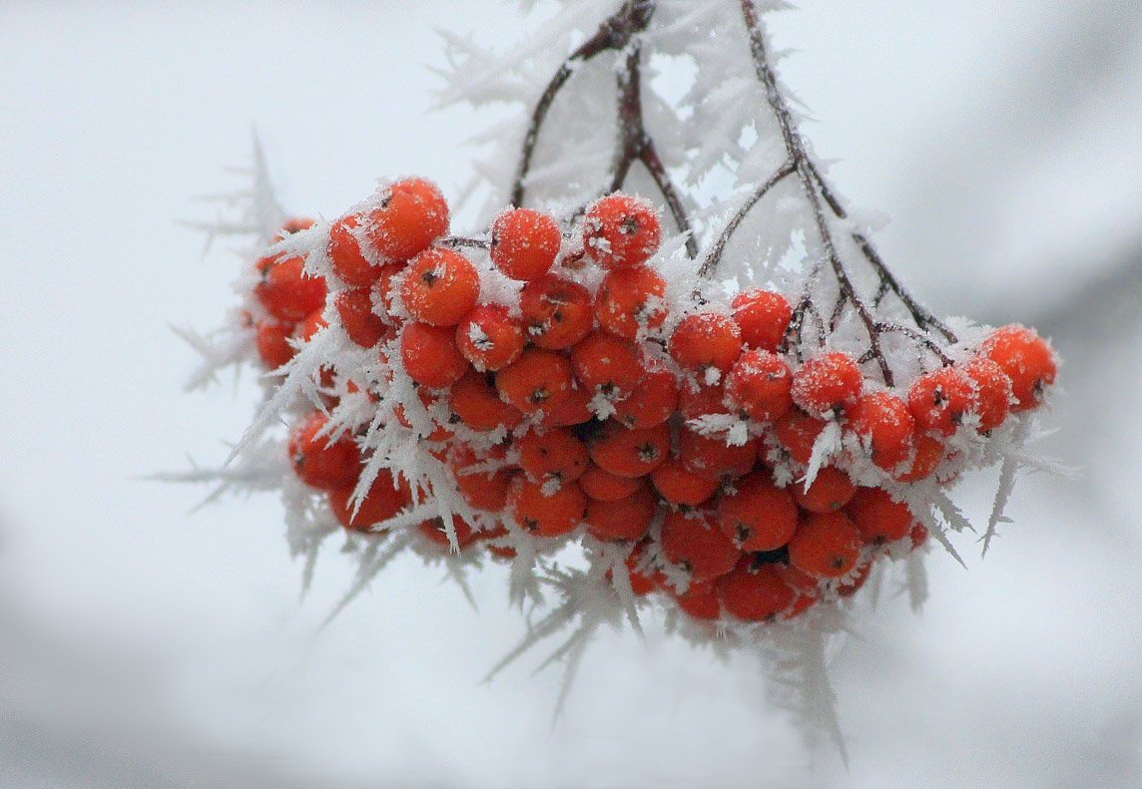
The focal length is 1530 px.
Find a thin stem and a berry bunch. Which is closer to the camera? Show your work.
Thin stem: pixel (739, 218), depth: about 19.8 cm
Berry bunch: pixel (613, 407), depth: about 17.5 cm
Depths: 17.5 < 19.8
Answer: berry bunch
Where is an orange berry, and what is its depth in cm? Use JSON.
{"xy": [1022, 363], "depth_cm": 17.9}
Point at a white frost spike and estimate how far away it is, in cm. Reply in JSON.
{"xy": [824, 450], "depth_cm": 16.9}
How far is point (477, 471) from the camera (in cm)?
19.0
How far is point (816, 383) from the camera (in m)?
0.17
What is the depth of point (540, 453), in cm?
18.1
